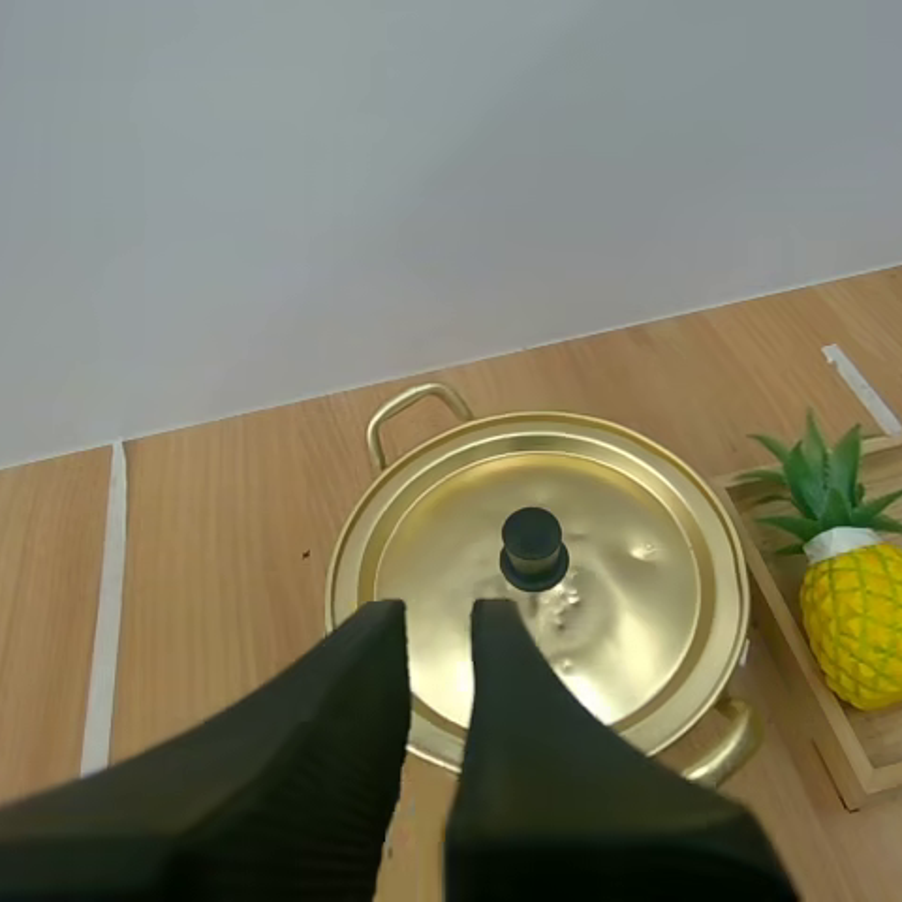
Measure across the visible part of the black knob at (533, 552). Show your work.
True span ≈ 3.4 cm
Opposite edges: (533, 508), (533, 592)
Span in pixels = 592 - 508 = 84 px
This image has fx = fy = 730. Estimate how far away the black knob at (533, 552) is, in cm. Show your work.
Depth = focal length · true span / span in pixels = 730 · 3.4 / 84 = 29.5 cm
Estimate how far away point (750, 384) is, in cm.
45.4
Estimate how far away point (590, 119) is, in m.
0.370
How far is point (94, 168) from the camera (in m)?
0.324
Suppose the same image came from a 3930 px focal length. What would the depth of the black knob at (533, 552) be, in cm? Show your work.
Depth = focal length · true span / span in pixels = 3930 · 3.4 / 84 = 159.1 cm
